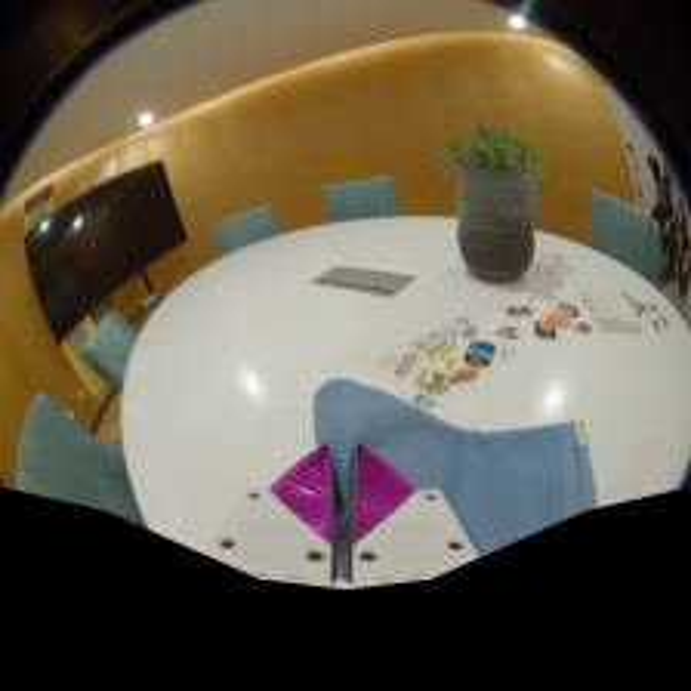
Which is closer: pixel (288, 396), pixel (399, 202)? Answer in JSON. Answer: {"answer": "pixel (288, 396)"}
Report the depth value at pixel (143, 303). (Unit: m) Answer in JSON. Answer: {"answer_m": 2.13}
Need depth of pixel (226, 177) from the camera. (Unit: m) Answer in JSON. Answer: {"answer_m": 2.61}
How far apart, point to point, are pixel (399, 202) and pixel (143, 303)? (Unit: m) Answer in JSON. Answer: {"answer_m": 2.92}
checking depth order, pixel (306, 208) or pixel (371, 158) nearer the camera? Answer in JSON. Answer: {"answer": "pixel (371, 158)"}
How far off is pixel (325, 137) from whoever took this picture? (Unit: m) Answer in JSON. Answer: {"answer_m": 2.34}
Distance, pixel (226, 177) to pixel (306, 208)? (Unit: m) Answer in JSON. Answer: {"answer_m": 1.13}
